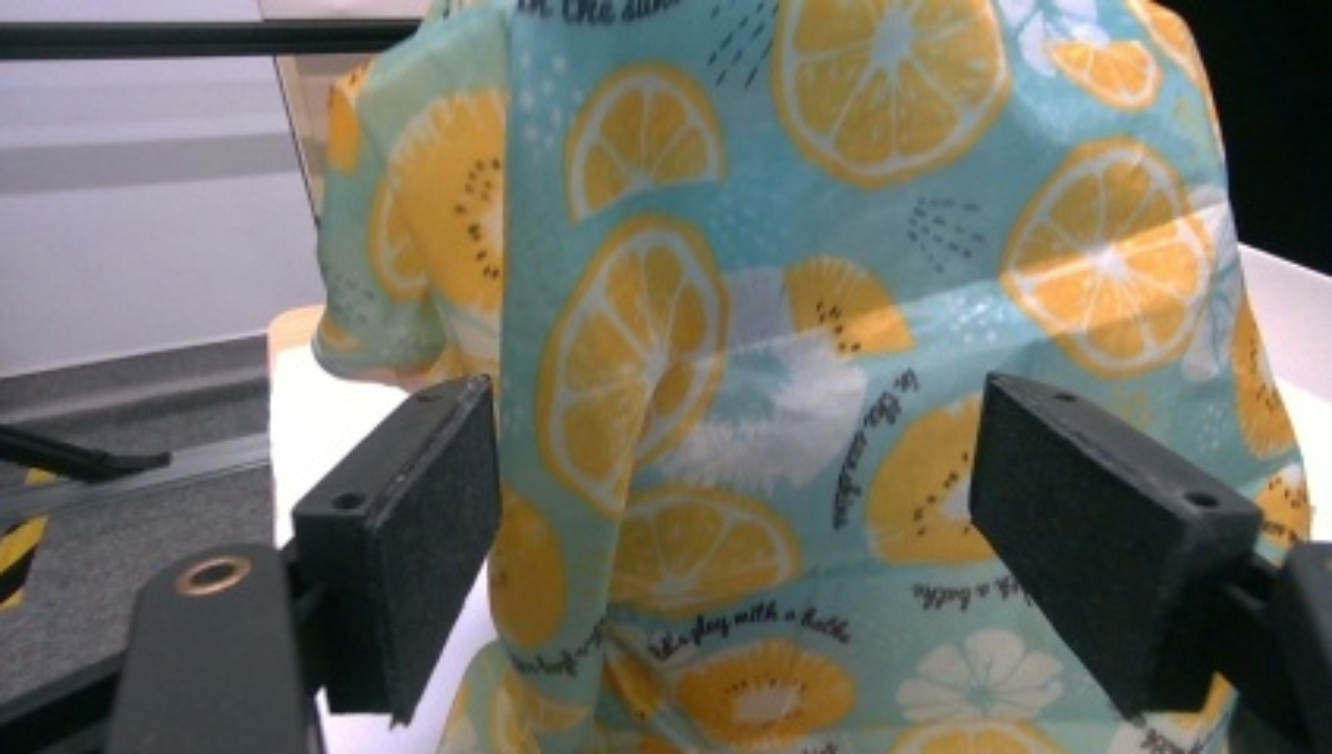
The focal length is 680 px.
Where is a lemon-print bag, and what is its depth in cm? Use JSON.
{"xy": [733, 215], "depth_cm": 12.1}
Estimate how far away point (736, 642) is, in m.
0.164
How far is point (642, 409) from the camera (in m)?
0.112
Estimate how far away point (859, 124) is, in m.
0.125
